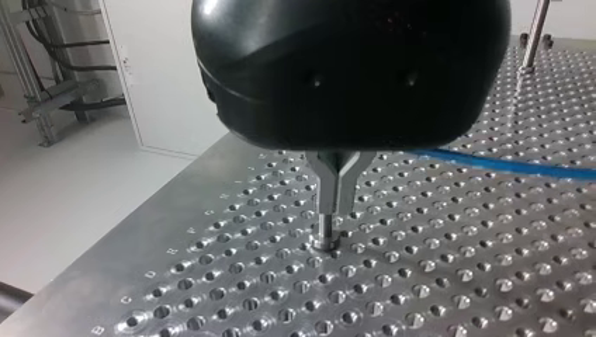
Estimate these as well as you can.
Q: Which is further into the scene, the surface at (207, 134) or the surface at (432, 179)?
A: The surface at (207, 134)
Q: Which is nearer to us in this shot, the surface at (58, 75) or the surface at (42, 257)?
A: The surface at (42, 257)
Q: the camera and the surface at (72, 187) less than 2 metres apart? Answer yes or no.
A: Yes
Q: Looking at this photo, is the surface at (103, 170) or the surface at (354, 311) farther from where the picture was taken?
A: The surface at (103, 170)
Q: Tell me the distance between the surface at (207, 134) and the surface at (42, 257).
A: 0.65 metres
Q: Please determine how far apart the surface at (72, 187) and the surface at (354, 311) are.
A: 1.58 metres
